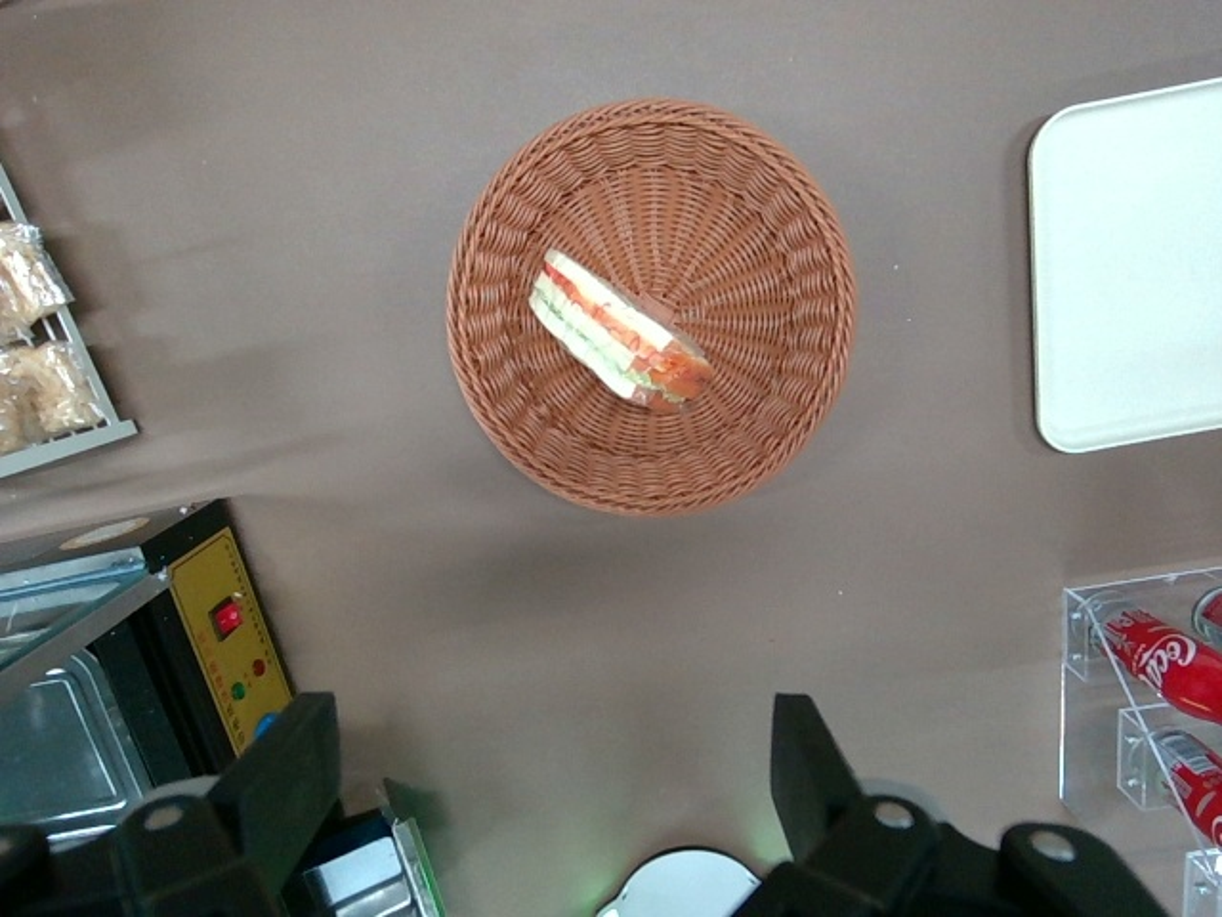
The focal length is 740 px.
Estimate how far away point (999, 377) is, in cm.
59.5
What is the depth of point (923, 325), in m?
0.584
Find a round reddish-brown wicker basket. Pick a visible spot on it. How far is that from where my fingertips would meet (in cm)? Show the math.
Where the fingertips would meet: pixel (561, 705), depth ~ 16.3 cm
Round reddish-brown wicker basket: pixel (669, 195), depth ~ 54.6 cm
Ahead = object depth - fingertip depth = 54.6 - 16.3 = 38.3 cm
Right of the fingertips ~ 5.1 cm
Down from the fingertips ~ -25.4 cm
Total distance = sqrt(ahead**2 + right**2 + down**2) = sqrt(38.3**2 + 5.1**2 + (-25.4)**2) = 46.2 cm
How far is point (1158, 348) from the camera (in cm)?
58.8
